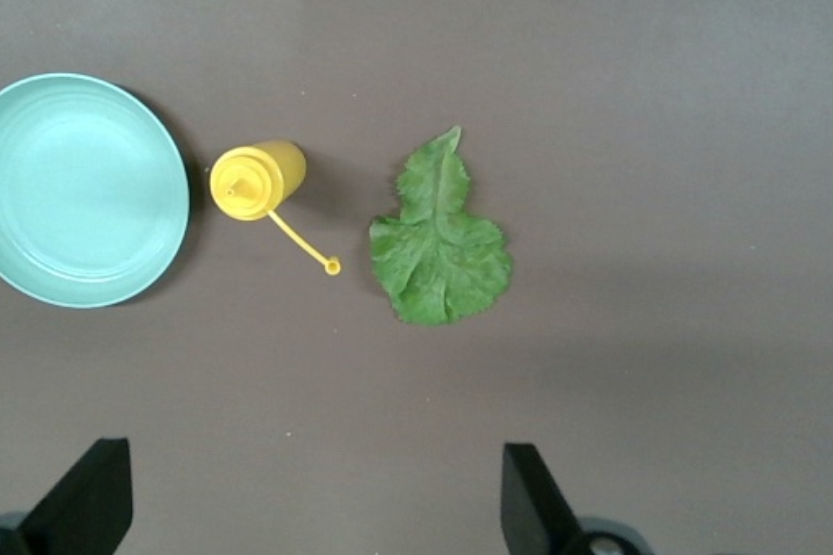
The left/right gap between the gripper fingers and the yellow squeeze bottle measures 5.6 cm to the left.
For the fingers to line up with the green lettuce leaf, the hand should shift 8.2 cm to the right.
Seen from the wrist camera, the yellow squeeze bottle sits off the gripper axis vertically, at 6.2 cm up.
